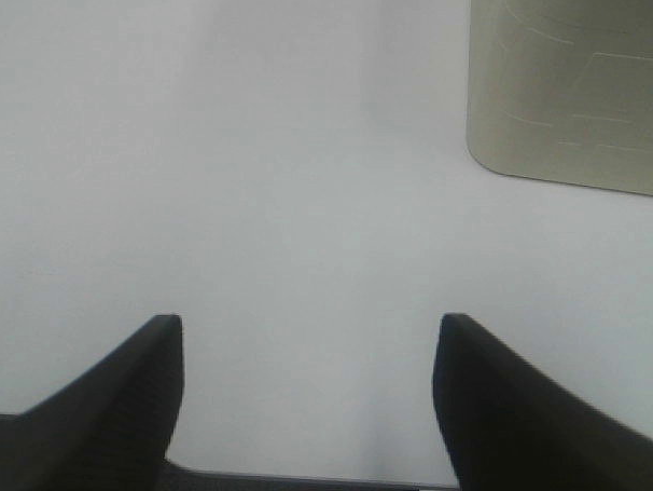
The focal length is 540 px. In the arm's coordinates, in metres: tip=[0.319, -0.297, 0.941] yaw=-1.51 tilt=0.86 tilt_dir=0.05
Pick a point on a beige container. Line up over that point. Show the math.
Beige container: pixel (561, 76)
Where the gripper would land: (293, 446)
Offset right in the image ≈ 0.157 m
Offset up in the image ≈ 0.195 m
Image right, in the arm's axes = (cos(yaw), sin(yaw)) = (cos(-1.51), sin(-1.51)) = (0.061, -0.998)
Image up, in the arm's axes = (-sin(yaw), cos(yaw)) = (0.998, 0.061)
Move = offset right · image right + offset up · image up = 0.157 · (0.061, -0.998) + 0.195 · (0.998, 0.061) = (0.204, -0.145) m
Target = tip + move = (0.319, -0.297) + (0.204, -0.145) = (0.523, -0.442) m
Length of the move = √(0.204² + (-0.145)²) = 0.250 m
Lined up before moving (within 0.02 m)? 0.250 ≥ 0.02, so no
